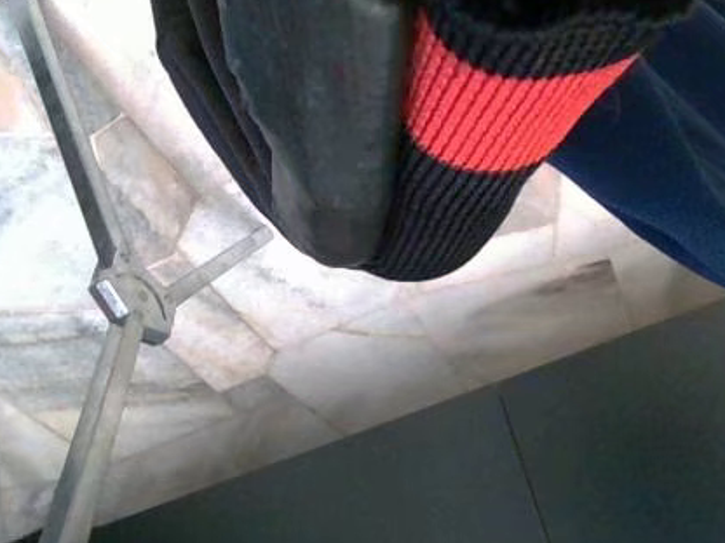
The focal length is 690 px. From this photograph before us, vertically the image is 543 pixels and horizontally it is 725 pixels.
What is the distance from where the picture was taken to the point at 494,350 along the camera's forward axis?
1.161 meters

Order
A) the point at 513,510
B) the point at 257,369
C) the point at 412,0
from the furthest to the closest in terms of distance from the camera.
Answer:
the point at 257,369 > the point at 513,510 > the point at 412,0

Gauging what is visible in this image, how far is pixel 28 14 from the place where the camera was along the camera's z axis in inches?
26.20

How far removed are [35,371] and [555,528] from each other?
78.3 cm

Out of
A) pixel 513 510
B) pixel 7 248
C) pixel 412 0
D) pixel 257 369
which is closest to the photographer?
pixel 412 0

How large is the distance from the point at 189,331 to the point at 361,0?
3.352ft

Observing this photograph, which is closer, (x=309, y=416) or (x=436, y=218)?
(x=436, y=218)

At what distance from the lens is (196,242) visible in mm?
938

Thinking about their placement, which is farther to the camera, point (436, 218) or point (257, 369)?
point (257, 369)

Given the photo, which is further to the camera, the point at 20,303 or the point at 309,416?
the point at 309,416

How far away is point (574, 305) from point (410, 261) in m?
1.082

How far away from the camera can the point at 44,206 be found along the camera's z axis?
0.876 metres

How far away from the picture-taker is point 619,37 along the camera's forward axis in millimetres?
60

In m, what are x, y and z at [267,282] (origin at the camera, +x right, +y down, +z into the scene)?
(-0.134, 0.016, 1.002)

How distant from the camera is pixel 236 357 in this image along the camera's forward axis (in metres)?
1.095

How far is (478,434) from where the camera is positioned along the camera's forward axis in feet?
2.695

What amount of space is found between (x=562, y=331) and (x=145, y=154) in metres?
0.700

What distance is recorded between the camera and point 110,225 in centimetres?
60.7

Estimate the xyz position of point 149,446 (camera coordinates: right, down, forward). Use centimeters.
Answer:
(-37.0, 30.4, 121.6)

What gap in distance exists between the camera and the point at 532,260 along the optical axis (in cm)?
103.4

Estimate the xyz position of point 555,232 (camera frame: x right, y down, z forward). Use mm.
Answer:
(274, -56, 1002)

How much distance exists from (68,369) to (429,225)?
110.3cm

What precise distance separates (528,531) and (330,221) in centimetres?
72.0
